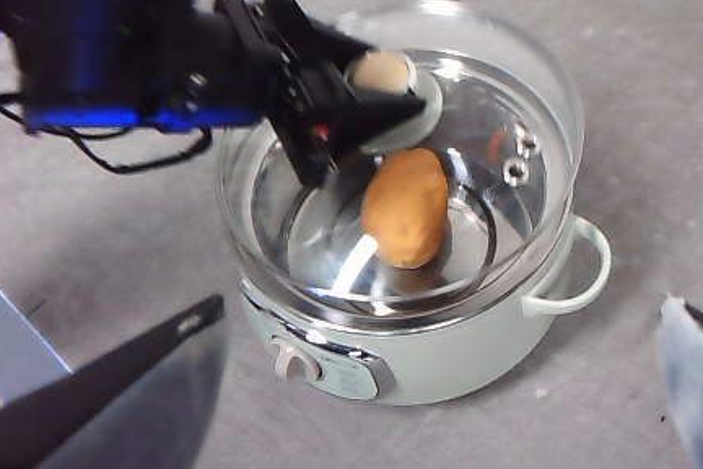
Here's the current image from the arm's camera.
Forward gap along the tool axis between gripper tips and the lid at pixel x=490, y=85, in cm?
39.9

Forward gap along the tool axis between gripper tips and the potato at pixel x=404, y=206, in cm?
35.8

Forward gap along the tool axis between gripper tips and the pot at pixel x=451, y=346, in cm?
26.6

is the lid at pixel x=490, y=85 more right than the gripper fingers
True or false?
True

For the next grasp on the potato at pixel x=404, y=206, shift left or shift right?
left

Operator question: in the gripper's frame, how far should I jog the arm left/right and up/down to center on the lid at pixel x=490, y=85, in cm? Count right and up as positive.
3.3, -6.0

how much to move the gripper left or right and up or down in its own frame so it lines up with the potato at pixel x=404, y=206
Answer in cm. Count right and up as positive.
-2.8, -13.7

